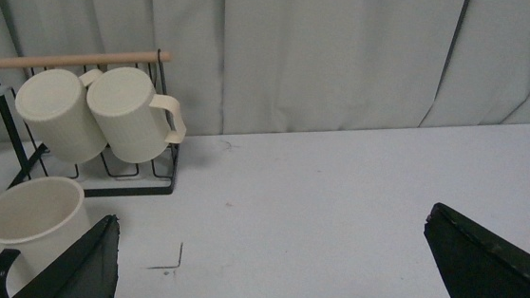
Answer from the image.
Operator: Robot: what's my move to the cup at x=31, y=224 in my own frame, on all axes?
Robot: Approximately 222 mm left, 223 mm down and 229 mm forward.
